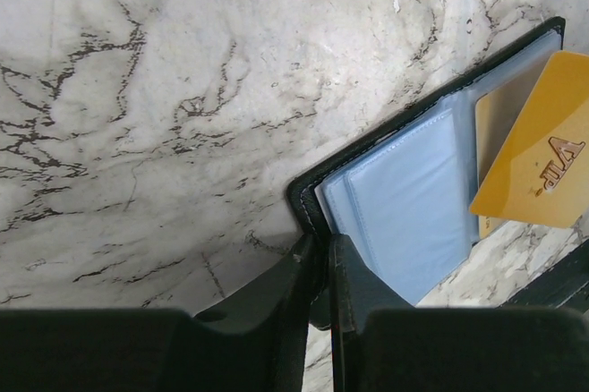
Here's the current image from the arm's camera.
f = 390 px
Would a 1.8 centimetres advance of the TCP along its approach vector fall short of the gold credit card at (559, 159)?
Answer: yes
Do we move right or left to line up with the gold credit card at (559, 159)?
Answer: right
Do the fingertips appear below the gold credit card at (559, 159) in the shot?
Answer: yes
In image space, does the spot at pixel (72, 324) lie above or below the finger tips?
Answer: below
